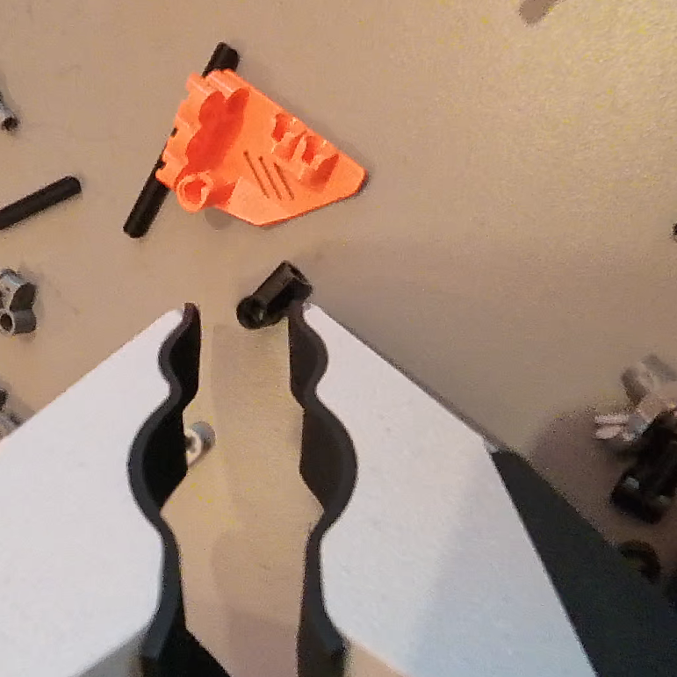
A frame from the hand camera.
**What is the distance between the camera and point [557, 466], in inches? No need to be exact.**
6 in

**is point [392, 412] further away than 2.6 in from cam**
Yes

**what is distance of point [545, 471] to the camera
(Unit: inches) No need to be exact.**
6 in

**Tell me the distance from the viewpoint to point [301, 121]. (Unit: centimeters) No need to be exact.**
15 cm

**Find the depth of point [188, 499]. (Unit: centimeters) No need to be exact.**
17 cm

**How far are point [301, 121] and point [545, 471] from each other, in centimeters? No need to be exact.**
8 cm

